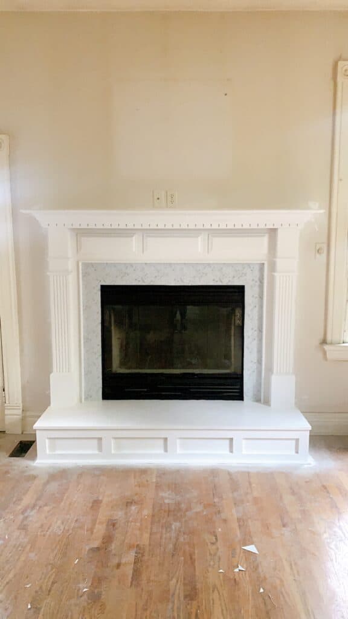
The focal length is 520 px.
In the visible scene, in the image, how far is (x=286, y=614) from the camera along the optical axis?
73.0 inches

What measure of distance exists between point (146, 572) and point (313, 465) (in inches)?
51.9

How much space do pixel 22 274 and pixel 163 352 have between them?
1.04 metres

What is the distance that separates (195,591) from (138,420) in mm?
1215

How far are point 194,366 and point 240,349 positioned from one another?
326 millimetres

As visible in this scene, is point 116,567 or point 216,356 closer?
point 116,567

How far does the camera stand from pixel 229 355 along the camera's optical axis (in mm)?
3398

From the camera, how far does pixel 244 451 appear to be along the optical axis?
3.03 m

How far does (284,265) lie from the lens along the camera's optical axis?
10.4 feet

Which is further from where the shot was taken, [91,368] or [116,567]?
[91,368]

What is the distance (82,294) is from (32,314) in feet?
1.19

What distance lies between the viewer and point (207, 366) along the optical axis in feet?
11.2

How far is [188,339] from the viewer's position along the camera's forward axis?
3.39m

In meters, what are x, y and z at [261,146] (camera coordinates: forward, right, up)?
(3.15, 0.53, 1.00)

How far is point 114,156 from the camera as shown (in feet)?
10.4

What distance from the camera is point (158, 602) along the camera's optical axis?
192 centimetres

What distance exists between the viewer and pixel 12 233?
3.27 m

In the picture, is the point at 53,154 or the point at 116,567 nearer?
the point at 116,567

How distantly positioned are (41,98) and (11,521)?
2.39 m

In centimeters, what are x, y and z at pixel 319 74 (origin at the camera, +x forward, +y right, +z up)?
(310, 88, 141)

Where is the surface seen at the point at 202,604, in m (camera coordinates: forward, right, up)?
(1.91, 0.11, -1.09)
